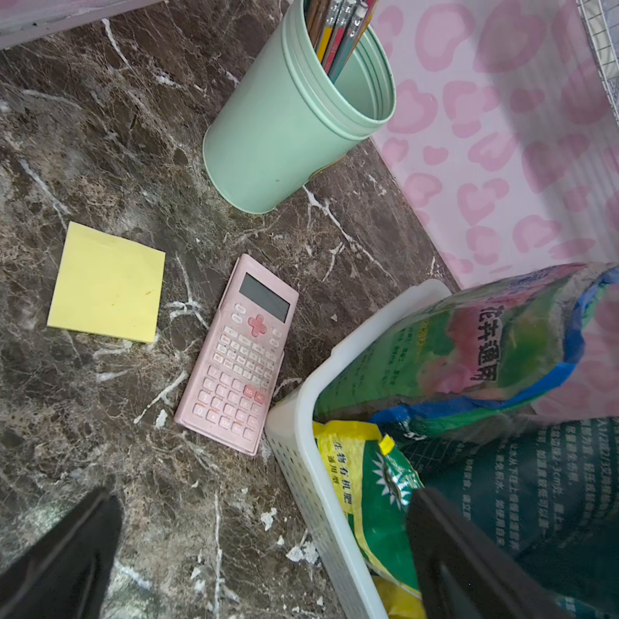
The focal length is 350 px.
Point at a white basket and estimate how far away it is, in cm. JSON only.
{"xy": [355, 581], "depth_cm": 23.0}
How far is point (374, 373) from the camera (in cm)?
26.2
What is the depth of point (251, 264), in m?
0.35
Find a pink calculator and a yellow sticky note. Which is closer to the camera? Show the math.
Pink calculator: pixel (235, 372), depth ≈ 30.9 cm
Yellow sticky note: pixel (108, 284), depth ≈ 27.1 cm
Compare the depths: 27.1 < 30.9
Closer: yellow sticky note
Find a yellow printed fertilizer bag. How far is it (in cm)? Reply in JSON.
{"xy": [373, 475], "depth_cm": 23.4}
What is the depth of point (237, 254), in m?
0.36
